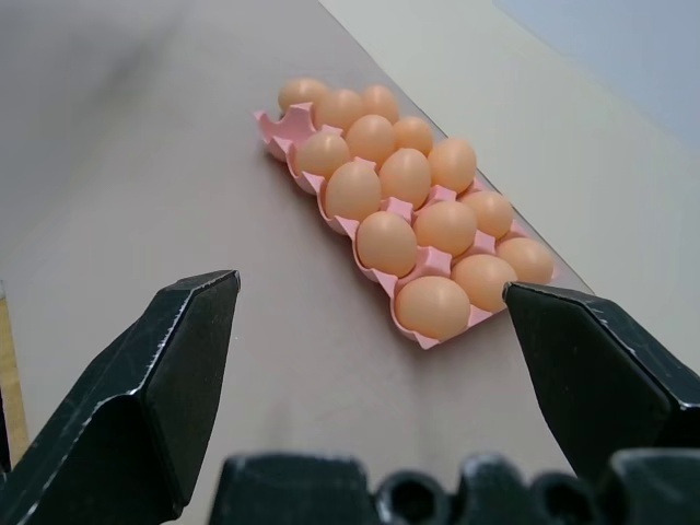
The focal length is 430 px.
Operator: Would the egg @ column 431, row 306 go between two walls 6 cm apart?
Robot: Yep
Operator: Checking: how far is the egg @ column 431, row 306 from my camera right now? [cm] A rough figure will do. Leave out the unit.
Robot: 25
